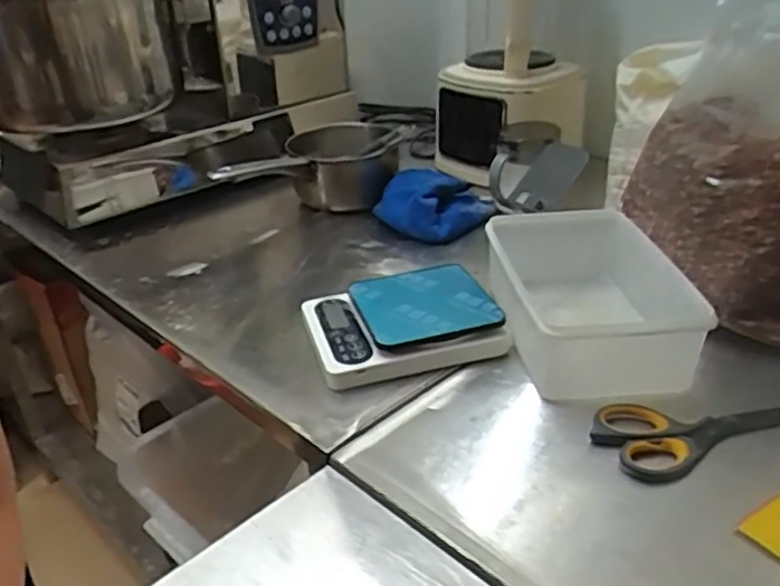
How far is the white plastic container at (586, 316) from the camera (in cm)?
64.2
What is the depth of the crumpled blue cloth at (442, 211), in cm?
90.4
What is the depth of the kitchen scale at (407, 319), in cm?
65.9
